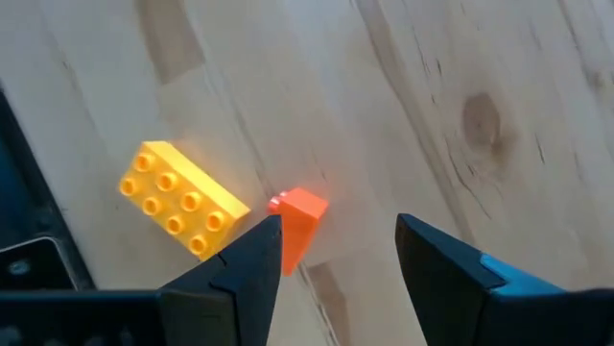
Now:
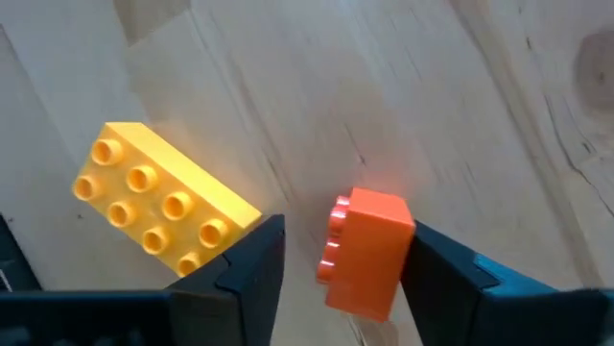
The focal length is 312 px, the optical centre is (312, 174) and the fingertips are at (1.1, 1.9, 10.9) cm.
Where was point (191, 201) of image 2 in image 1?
[200, 198]
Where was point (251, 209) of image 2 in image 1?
[242, 205]
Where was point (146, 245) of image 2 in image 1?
[168, 228]
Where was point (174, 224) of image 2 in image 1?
[188, 214]
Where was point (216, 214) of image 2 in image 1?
[217, 208]
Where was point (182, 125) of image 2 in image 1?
[195, 142]
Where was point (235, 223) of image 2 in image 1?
[230, 215]
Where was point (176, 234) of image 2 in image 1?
[189, 221]
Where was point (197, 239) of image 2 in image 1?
[204, 225]
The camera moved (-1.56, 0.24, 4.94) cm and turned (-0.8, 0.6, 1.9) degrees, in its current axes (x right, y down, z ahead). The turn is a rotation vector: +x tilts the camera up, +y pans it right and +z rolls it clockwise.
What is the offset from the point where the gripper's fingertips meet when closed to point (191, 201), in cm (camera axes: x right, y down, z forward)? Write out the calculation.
Same point in image 1: (200, 198)
Lens distortion: small
Corrected for the turn = (200, 198) rotated by (0.8, -0.6, -1.9) degrees = (197, 197)
Disparity in x = 197 - 191 = 6 px, too small to triangulate
Depth by eye ≈ 10.9 cm
Right of the camera = (x - centre x) · depth / focal length = (191 - 312) · 10.9 / 312 = -4.2 cm
Down from the camera = (y - centre y) · depth / focal length = (201 - 174) · 10.9 / 312 = 0.9 cm
From the fingertips = (right, down, depth) - fingertips = (-4.2, 0.9, 10.9) - (1.1, 1.9, 10.9) = (-5.3, -1.0, 0.0) cm
Between the fingers? no
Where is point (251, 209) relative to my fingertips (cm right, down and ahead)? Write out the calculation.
Same point in image 1: (242, 205)
Lens distortion: small, but the parallax is too slight for a reliable depth
Depth by eye ≈ 12.4 cm
Right of the camera = (x - centre x) · depth / focal length = (251 - 312) · 12.4 / 312 = -2.4 cm
Down from the camera = (y - centre y) · depth / focal length = (209 - 174) · 12.4 / 312 = 1.4 cm
From the fingertips = (right, down, depth) - fingertips = (-2.4, 1.4, 12.4) - (1.1, 1.9, 10.9) = (-3.5, -0.5, 1.5) cm
Between the fingers? no
